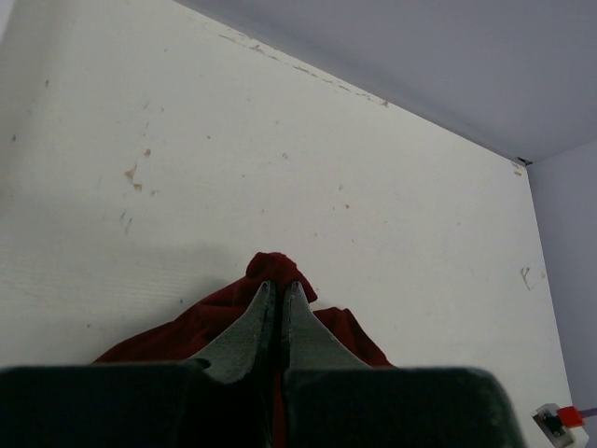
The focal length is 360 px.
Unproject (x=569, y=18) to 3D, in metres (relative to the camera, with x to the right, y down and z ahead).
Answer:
(0.354, -0.279, 0.481)

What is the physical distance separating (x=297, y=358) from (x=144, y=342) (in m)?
0.279

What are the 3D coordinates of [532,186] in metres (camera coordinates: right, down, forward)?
(0.549, -0.099, 0.869)

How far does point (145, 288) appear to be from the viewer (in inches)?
13.06

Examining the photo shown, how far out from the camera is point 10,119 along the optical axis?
308 mm

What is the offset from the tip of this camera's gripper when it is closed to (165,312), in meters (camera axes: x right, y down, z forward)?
(-0.120, 0.054, 0.187)

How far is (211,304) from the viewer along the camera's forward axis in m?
0.327

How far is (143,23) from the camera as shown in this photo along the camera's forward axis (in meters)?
0.400

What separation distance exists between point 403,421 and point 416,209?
56.9 cm

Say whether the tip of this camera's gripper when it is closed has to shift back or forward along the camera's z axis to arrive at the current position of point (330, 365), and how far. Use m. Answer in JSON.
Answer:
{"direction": "back", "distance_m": 0.077}

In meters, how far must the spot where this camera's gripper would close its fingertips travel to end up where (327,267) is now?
0.305

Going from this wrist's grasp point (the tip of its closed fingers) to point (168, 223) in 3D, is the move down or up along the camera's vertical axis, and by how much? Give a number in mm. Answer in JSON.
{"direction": "up", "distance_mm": 28}

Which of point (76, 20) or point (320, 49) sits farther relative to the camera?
point (320, 49)

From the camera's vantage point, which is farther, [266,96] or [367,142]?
[367,142]

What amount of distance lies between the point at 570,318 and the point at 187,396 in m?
0.934

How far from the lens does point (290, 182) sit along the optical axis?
45.3 cm

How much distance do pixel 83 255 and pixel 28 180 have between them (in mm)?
77

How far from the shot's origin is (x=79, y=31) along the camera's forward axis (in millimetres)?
360

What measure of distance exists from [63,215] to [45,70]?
0.141 metres

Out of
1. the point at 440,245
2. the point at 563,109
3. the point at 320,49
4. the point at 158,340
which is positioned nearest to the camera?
the point at 158,340

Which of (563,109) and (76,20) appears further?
(563,109)

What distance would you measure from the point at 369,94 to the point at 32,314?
0.521 meters

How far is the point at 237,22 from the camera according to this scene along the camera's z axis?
1.583 ft

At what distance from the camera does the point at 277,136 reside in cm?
46.1

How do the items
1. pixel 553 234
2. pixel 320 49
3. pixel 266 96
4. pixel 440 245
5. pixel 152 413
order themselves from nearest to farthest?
pixel 152 413
pixel 266 96
pixel 320 49
pixel 440 245
pixel 553 234

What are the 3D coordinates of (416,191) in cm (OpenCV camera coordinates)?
(18.0, -5.7, 58.5)

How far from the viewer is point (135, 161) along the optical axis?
35.6 cm
